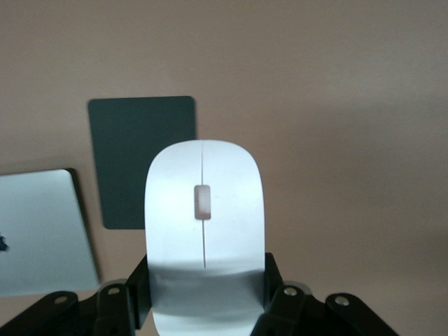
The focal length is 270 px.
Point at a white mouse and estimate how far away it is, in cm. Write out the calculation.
Pixel: (204, 209)
Endpoints: (146, 237), (264, 237)
Span in pixels = 264 − 146 = 118 px
True span ≈ 5.6 cm
Distance from the camera = focal length × true span / span in pixels = 270 × 5.6 / 118 = 12.8 cm
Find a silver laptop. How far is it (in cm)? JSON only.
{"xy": [45, 252], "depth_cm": 44.9}
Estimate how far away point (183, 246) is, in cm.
12.9
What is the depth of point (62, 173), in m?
0.415
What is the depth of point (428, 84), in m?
0.380
